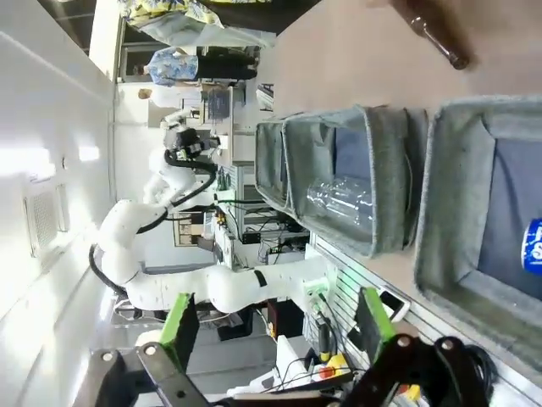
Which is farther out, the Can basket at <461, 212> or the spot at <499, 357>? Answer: the spot at <499, 357>
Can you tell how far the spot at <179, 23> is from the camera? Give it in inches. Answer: 39.4in
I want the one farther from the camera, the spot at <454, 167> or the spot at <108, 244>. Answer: the spot at <108, 244>
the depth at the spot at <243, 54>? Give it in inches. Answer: 171.0in
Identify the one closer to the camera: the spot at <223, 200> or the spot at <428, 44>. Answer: the spot at <428, 44>
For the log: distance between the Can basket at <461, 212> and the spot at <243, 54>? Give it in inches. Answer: 186.6in
